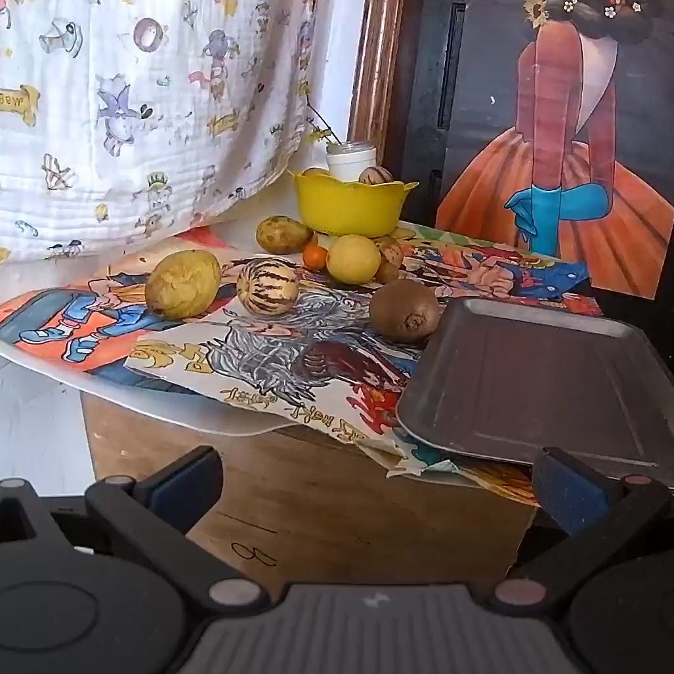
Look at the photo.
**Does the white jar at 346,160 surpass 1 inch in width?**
yes

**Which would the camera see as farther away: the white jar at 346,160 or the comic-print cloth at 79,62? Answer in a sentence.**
The white jar is the farther one.

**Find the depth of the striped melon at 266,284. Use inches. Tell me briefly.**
14.9 inches, roughly.

